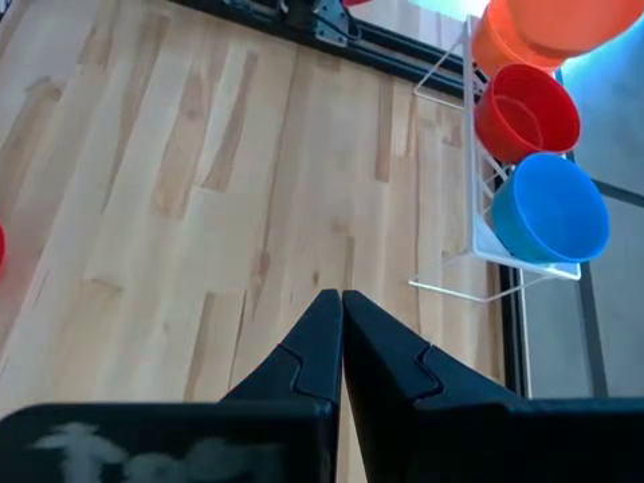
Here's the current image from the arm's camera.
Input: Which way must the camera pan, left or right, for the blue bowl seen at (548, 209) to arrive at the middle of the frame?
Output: Right
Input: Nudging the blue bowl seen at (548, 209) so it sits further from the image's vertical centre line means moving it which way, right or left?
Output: Right
